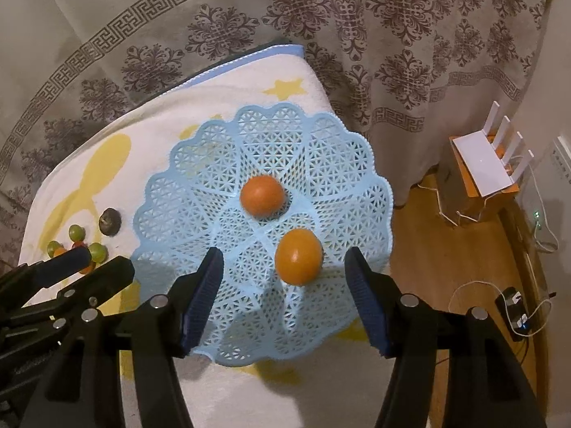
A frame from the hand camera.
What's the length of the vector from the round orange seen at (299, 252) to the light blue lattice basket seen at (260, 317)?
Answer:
6.2 centimetres
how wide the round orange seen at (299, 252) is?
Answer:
3.6 centimetres
